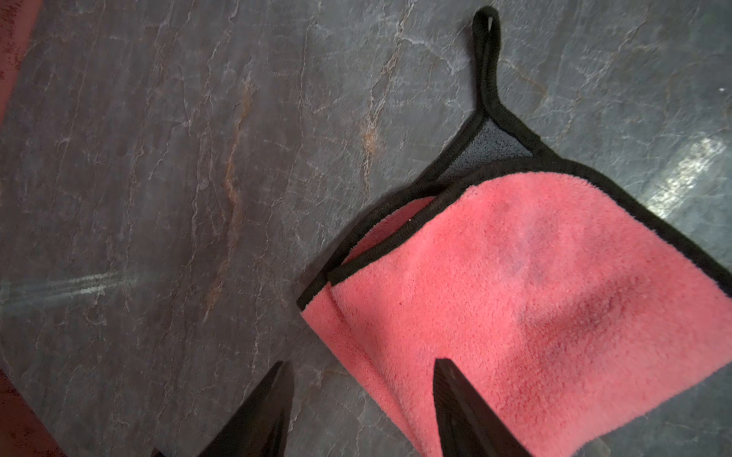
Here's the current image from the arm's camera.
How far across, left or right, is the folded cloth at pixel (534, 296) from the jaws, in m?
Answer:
0.09 right
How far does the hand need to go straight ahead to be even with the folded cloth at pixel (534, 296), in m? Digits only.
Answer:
0.04
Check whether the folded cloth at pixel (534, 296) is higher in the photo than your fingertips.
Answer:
yes
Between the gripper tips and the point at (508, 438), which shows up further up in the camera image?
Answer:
the gripper tips
